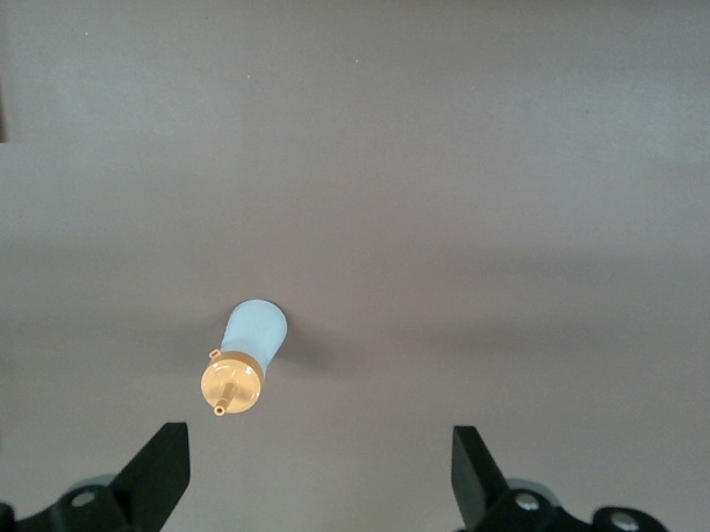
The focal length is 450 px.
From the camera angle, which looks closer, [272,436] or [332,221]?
[332,221]

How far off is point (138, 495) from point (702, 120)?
0.635m

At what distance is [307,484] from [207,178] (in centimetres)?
41.9

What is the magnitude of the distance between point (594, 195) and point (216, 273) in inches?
17.84

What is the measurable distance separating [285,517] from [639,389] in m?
0.503

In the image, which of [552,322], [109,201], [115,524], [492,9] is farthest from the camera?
[552,322]

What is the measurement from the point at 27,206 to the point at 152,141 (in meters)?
0.169

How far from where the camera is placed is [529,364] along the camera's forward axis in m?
0.567

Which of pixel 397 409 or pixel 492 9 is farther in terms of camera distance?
pixel 397 409

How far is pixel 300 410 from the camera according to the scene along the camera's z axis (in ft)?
1.892

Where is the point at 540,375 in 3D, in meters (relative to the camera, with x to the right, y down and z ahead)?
(0.237, 0.140, 0.571)

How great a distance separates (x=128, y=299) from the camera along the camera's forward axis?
0.541 m

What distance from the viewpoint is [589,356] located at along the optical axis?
566 millimetres

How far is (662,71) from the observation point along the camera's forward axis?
494 millimetres

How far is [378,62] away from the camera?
487mm

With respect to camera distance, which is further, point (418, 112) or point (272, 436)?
point (272, 436)

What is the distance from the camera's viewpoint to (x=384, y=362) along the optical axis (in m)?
0.563

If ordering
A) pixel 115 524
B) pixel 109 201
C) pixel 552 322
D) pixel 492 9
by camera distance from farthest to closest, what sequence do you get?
pixel 552 322 → pixel 109 201 → pixel 492 9 → pixel 115 524

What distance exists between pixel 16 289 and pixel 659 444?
2.776ft

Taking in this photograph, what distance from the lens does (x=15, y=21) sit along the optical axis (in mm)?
474

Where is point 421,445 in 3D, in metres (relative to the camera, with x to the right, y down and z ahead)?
(0.087, 0.238, 0.590)

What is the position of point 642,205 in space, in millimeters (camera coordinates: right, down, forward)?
(337, -72, 525)

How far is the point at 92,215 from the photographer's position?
51.9 centimetres
